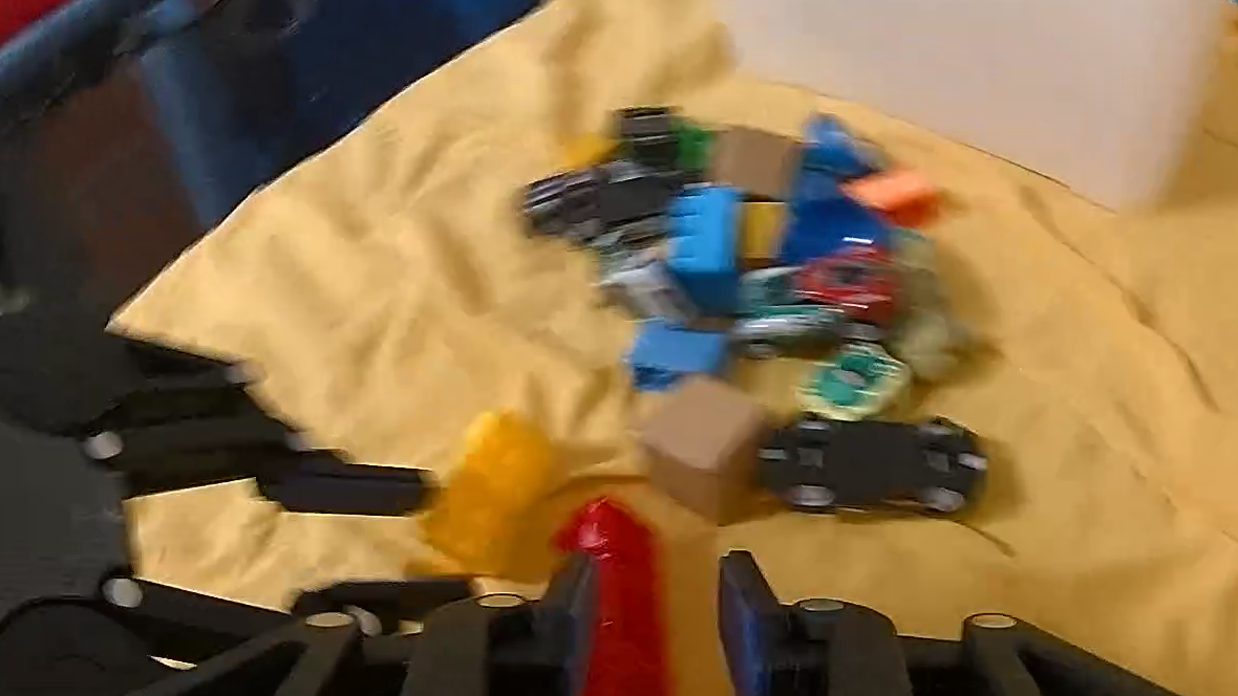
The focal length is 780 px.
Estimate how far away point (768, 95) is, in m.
0.386
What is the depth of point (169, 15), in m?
0.451
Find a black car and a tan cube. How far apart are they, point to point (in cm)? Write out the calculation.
Black car: pixel (815, 465), depth ≈ 22.6 cm
Tan cube: pixel (705, 432), depth ≈ 22.8 cm
Difference in the image plane ≈ 3.4 cm
Depth difference = 22.8 − 22.6 = 0.2 cm
Straight-line distance = √(difference in the image plane² + depth difference²) = √(3.4² + 0.2²) = 3.4 cm
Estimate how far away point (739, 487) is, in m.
0.230
